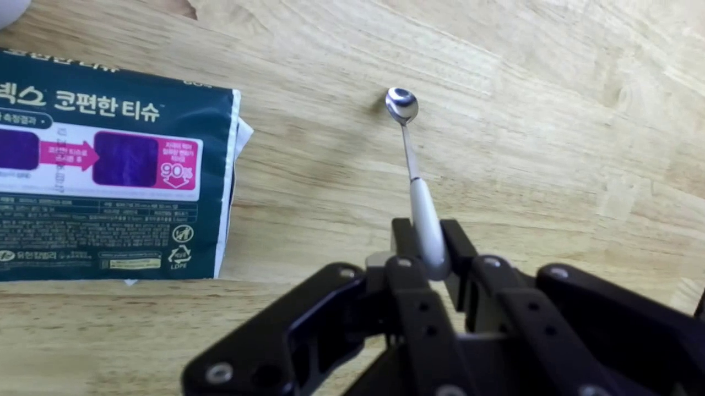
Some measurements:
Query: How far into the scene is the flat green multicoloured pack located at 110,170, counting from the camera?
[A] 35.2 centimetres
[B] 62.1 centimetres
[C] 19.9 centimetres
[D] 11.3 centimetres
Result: C
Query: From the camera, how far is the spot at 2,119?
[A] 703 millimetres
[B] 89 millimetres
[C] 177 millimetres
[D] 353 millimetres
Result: C
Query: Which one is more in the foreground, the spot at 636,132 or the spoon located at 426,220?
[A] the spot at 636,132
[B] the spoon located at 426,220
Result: B
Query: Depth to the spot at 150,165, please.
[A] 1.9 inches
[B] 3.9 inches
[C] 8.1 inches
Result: C
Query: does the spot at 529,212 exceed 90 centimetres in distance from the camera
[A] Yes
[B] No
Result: B
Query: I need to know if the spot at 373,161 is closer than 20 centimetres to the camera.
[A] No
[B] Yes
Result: A
